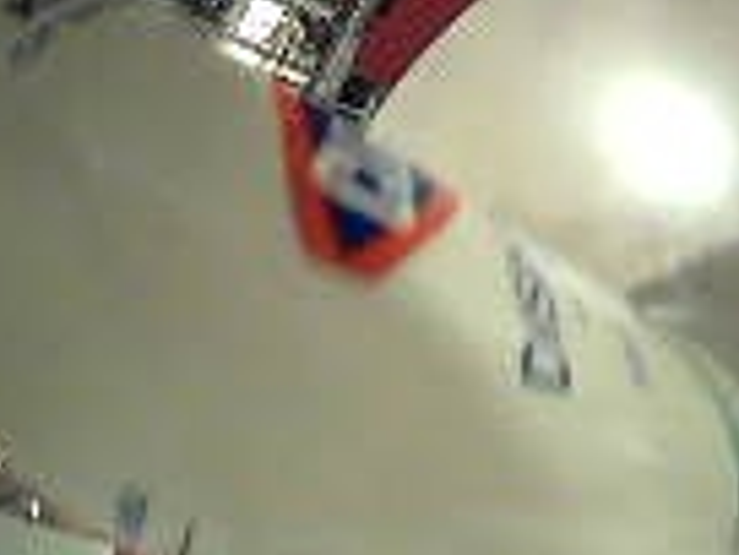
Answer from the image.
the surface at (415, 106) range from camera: 15.8 in.
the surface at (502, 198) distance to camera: 8.2 in.
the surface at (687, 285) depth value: 3.9 in.
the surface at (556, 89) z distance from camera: 7.4 in.
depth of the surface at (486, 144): 9.6 in.
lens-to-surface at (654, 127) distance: 4.8 in.
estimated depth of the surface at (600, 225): 5.5 in.
